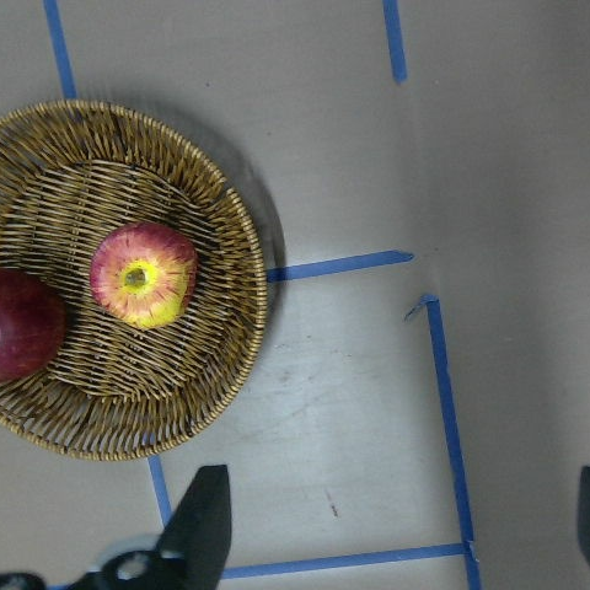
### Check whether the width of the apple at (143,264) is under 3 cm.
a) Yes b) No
b

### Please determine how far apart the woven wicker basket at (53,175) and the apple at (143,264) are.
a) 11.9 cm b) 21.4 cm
a

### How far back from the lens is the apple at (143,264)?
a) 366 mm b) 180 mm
a

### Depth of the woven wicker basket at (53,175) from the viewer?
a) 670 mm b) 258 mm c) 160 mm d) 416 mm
d

